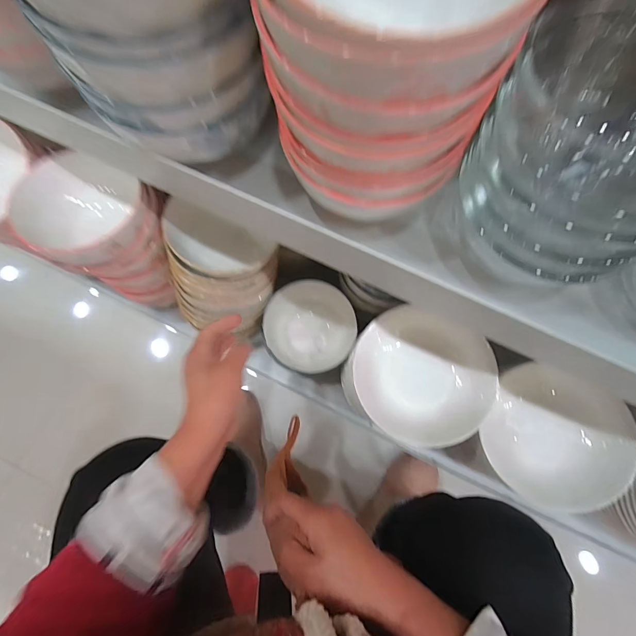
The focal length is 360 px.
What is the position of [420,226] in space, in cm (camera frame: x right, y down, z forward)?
(9.3, -8.3, 32.2)

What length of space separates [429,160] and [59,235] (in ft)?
1.518

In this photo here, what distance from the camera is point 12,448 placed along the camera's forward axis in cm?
76.6

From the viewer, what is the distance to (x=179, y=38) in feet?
0.642

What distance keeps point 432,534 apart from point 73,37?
0.578m

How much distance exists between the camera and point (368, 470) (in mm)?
766

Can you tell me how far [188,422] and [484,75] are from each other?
0.323m

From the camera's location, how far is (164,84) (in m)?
0.216

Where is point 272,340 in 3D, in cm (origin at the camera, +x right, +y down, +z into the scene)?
(-7.4, 3.7, 58.2)

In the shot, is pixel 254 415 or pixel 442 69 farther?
pixel 254 415

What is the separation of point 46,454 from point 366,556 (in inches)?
31.99

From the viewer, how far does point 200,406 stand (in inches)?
12.79

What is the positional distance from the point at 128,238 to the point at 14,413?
666mm

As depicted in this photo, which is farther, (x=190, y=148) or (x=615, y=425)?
(x=615, y=425)

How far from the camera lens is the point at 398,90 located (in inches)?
6.14

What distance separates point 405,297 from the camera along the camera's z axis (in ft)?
1.718

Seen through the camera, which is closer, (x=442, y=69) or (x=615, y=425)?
(x=442, y=69)

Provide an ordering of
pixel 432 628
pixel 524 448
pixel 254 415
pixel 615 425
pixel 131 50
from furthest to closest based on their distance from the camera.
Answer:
1. pixel 254 415
2. pixel 524 448
3. pixel 615 425
4. pixel 432 628
5. pixel 131 50

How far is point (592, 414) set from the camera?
0.442 meters

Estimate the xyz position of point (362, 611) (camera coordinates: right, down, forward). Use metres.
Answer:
(0.034, 0.228, 0.277)

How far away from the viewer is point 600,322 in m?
0.304

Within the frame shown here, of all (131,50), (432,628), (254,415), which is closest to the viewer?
(131,50)

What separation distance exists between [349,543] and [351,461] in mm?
491
